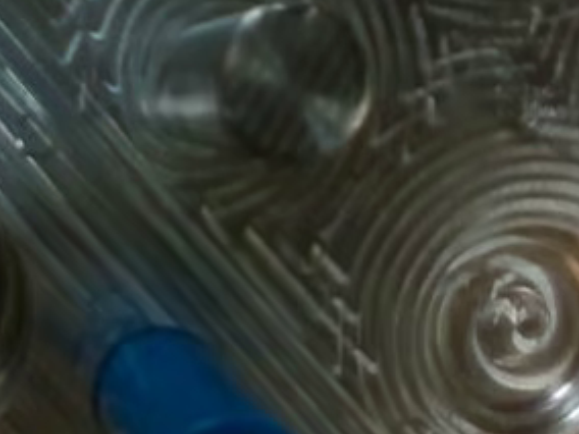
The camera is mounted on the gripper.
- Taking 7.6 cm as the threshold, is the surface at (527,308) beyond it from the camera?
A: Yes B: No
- A
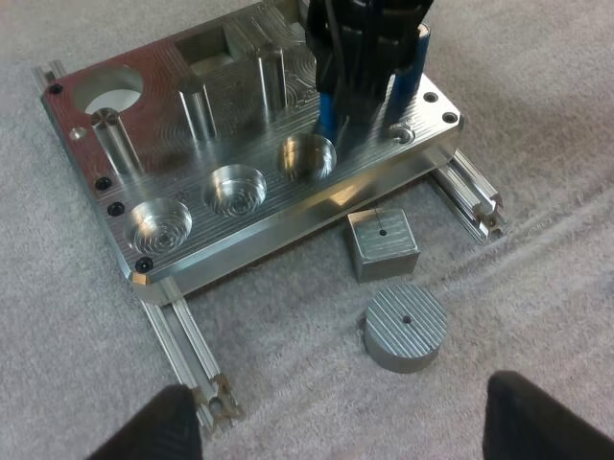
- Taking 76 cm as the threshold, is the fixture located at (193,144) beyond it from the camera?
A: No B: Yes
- A
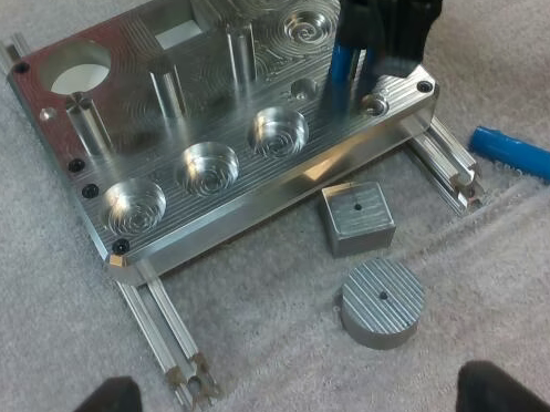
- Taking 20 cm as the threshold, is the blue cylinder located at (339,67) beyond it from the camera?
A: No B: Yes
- B
